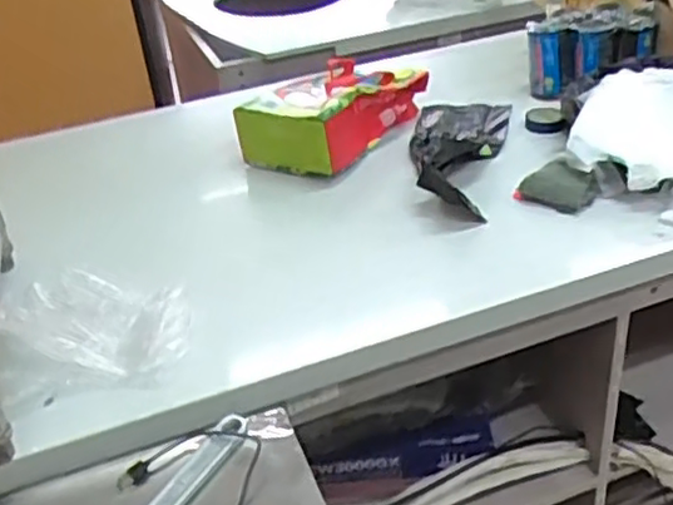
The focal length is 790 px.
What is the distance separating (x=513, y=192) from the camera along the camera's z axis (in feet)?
3.54

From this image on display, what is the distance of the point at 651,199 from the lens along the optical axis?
1.02 m

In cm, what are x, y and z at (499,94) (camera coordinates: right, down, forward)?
(28.9, -28.0, 139.2)

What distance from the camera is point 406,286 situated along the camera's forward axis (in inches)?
42.14

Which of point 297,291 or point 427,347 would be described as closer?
point 427,347

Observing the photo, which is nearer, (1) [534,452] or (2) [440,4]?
(1) [534,452]

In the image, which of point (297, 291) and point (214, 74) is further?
point (214, 74)

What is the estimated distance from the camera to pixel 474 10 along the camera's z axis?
1724 millimetres

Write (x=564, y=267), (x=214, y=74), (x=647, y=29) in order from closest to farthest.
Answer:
(x=564, y=267)
(x=647, y=29)
(x=214, y=74)

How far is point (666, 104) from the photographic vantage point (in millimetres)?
1045

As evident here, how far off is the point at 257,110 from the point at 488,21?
2.579 ft

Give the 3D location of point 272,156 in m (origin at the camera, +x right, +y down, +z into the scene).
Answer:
(-0.093, -0.140, 1.147)

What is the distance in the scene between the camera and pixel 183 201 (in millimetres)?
1175

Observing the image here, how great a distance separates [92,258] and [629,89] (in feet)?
2.64

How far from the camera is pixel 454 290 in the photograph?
1.04m

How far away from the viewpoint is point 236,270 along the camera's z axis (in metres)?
1.12

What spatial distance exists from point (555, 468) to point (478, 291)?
0.32 metres

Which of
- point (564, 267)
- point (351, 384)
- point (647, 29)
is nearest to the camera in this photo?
point (351, 384)

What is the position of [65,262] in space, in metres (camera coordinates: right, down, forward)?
(-0.402, 0.015, 1.185)

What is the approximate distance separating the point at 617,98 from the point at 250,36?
115.1cm

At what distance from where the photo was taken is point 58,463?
31.26 inches

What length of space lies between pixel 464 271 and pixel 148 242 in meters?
0.46

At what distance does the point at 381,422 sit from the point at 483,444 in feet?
0.51
